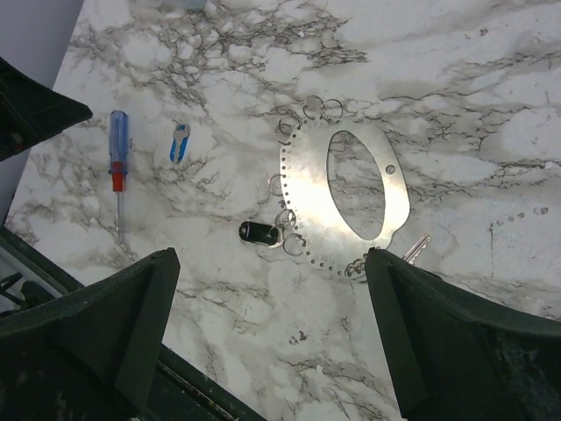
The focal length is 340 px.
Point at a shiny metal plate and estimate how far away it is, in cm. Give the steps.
Position in the image: (334, 246)
Opposite edges: (321, 119), (364, 251)
Size in pixels = sqrt((364 - 321)^2 + (251 - 119)^2) = 139 px
True size: about 14.5 cm
Depth = focal length * true size / size in pixels = 340 * 14.5 / 139 = 35.5 cm
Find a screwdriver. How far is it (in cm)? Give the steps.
Position in the image: (117, 118)
Opposite edges: (119, 110), (119, 239)
Size in pixels = 239 - 110 = 129 px
True size: about 18.3 cm
Depth = focal length * true size / size in pixels = 340 * 18.3 / 129 = 48.2 cm
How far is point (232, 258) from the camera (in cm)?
38.5
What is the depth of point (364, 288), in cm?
31.8
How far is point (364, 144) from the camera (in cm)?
33.8
